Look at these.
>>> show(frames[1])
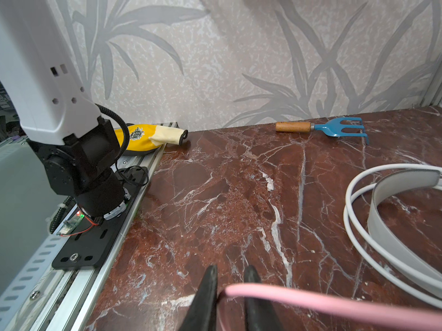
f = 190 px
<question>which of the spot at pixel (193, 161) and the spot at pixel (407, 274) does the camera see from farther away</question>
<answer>the spot at pixel (193, 161)</answer>
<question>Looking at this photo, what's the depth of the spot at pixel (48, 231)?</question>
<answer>roughly 12.6 in</answer>
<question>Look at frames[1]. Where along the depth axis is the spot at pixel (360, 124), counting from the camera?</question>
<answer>roughly 16.6 in</answer>
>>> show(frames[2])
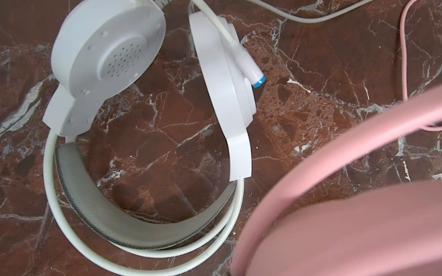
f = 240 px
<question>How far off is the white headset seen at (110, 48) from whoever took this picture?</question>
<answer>roughly 7.7 in</answer>
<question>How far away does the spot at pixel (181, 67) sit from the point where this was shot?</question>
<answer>roughly 10.6 in</answer>
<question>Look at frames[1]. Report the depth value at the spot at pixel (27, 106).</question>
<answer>roughly 7.8 in</answer>
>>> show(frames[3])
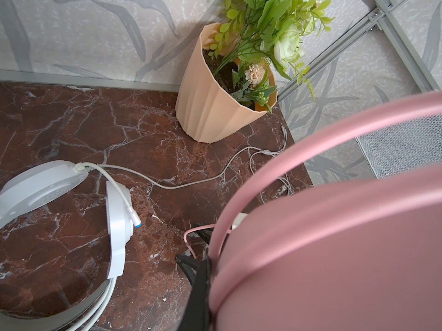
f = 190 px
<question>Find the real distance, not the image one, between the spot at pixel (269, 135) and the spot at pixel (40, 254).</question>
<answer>roughly 25.4 in</answer>
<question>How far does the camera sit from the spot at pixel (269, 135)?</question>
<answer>roughly 26.7 in</answer>
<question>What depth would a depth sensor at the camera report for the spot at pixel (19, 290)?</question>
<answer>roughly 9.3 in</answer>
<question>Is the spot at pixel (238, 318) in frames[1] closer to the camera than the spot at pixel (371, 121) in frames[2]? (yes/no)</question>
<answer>no</answer>
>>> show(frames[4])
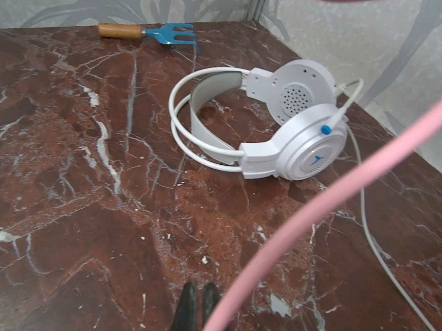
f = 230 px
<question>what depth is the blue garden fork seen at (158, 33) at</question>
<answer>roughly 17.3 in</answer>
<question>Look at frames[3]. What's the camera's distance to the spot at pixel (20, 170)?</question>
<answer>roughly 10.7 in</answer>
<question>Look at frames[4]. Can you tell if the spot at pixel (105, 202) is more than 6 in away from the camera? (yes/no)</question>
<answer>yes</answer>
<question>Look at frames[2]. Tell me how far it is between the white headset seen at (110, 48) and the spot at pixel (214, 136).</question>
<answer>roughly 4.7 in</answer>
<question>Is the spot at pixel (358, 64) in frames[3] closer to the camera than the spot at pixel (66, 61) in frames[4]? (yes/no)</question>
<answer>no</answer>
